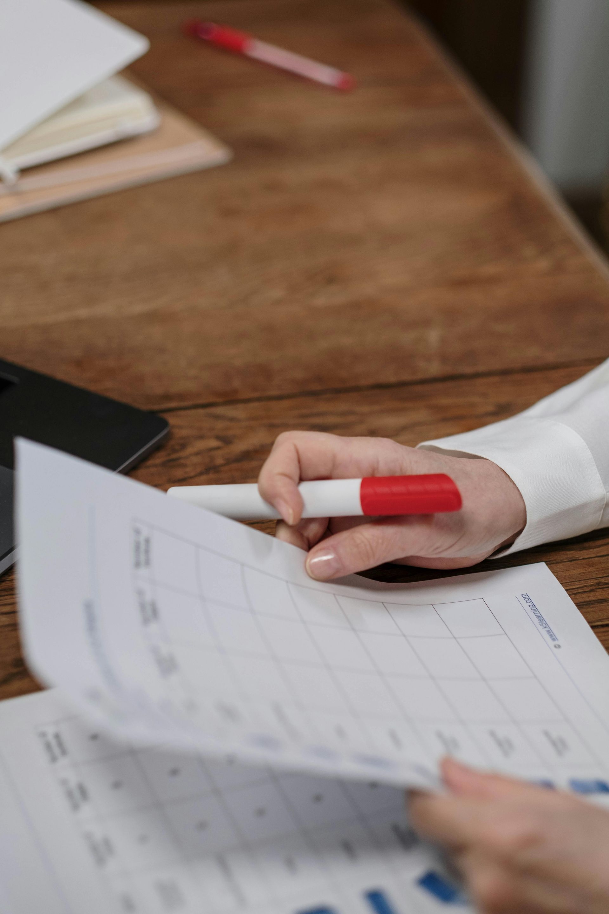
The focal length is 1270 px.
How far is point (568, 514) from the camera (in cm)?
62.5
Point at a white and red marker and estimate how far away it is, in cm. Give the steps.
Location: (331, 497)
Edges: (170, 494), (460, 494)
Apparent span = 460 - 170 = 290 px
Real span ≈ 13.0 cm
Depth = focal length × real span / apparent span = 1270 × 13.0 / 290 = 56.9 cm
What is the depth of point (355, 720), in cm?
50.8
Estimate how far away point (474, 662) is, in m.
0.56
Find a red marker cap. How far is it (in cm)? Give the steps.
Location: (409, 494)
Edges: (360, 495), (460, 493)
Apparent span = √((460 - 360)² + (495 - 493)²) = 100 px
Real span ≈ 4.5 cm
Depth = focal length × real span / apparent span = 1270 × 4.5 / 100 = 57.1 cm
